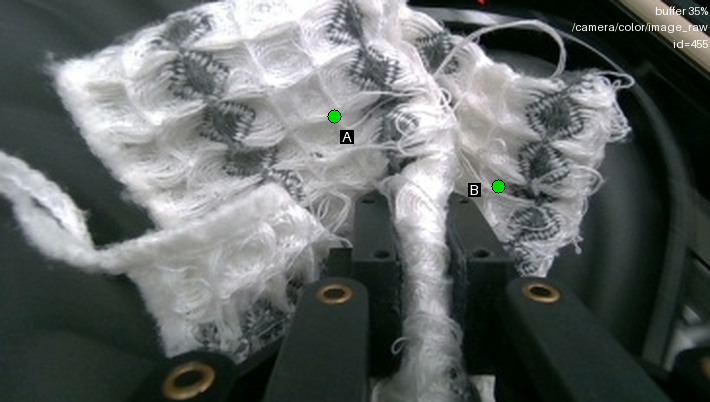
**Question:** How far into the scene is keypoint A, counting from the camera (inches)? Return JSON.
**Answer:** {"value_in": 4.6}

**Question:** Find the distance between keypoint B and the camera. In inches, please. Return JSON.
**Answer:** {"value_in": 5.3}

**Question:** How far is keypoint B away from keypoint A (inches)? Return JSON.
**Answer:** {"value_in": 2.3}

